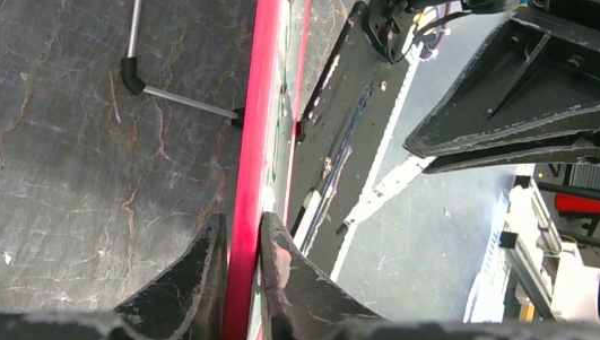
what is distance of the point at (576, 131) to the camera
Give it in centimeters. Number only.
22.8
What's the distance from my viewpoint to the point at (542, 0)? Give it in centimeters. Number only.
24.1
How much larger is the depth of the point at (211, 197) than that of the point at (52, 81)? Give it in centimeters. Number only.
9.7
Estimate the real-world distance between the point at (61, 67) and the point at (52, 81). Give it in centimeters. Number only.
1.1
